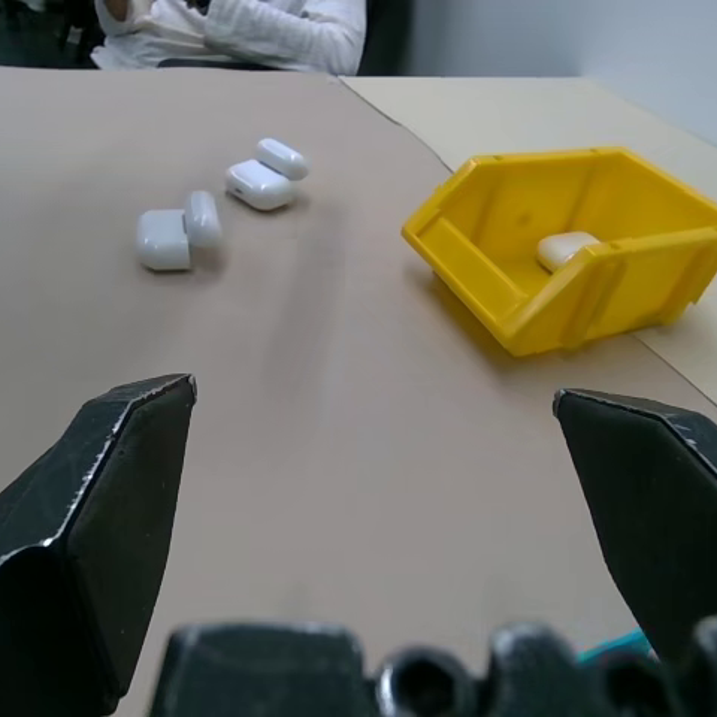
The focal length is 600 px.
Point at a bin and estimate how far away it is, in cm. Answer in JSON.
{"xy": [613, 275], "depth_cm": 31.0}
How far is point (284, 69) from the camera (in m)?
1.03
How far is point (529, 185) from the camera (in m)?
0.39
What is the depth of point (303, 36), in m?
1.00
